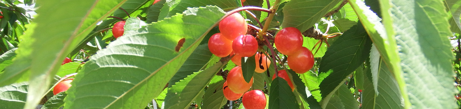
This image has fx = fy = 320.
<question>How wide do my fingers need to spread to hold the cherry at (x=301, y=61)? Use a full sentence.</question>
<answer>For the cherry at (x=301, y=61), the width is 0.020 m.</answer>
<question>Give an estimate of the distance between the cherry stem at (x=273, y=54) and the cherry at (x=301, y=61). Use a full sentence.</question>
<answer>The cherry stem at (x=273, y=54) and the cherry at (x=301, y=61) sit about 0.022 m from each other.</answer>
